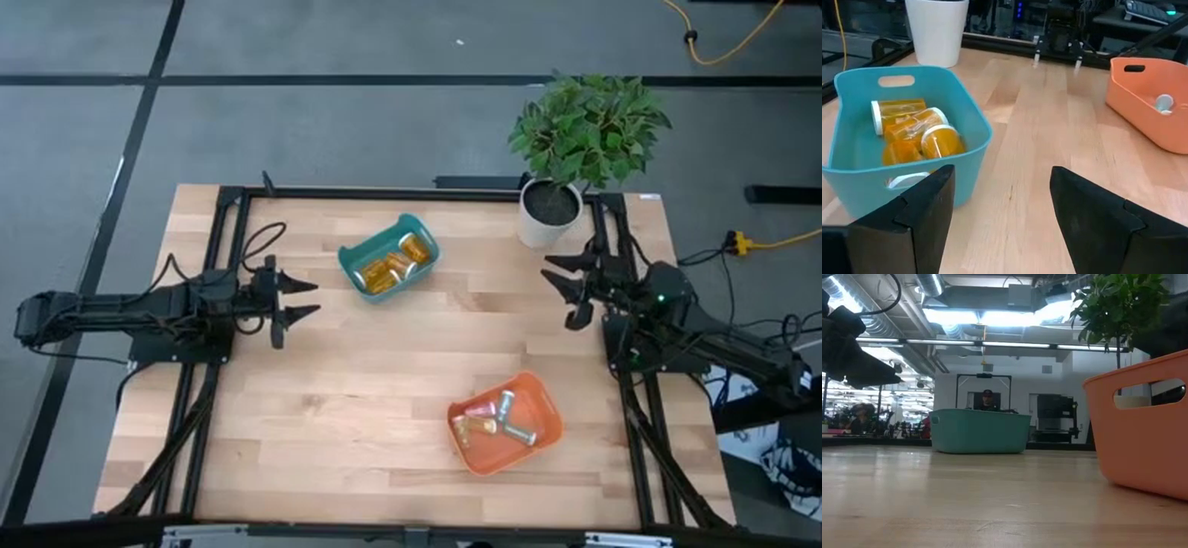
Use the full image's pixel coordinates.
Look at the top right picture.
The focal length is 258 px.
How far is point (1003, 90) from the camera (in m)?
0.523
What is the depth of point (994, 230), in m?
0.249
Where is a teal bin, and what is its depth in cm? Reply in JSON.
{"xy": [854, 183], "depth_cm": 19.3}
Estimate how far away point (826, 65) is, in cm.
257.3
